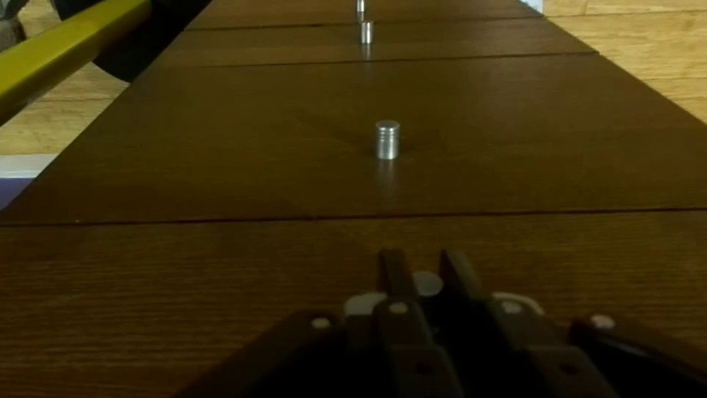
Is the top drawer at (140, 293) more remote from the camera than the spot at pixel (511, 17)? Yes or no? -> No.
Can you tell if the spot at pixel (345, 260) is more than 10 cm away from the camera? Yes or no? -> Yes.
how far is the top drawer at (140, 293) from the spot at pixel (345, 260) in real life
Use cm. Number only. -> 7.3
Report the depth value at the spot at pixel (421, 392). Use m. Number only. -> 0.090
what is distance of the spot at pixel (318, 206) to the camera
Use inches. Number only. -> 9.2
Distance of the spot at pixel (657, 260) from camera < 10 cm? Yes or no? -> No.
